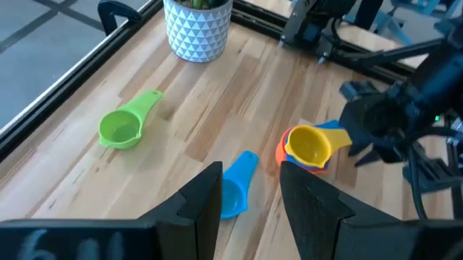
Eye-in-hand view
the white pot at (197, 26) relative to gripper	8 cm to the left, then 9 cm up, then 37 cm forward
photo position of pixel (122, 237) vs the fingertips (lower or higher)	lower
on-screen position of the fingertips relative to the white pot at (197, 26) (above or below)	below
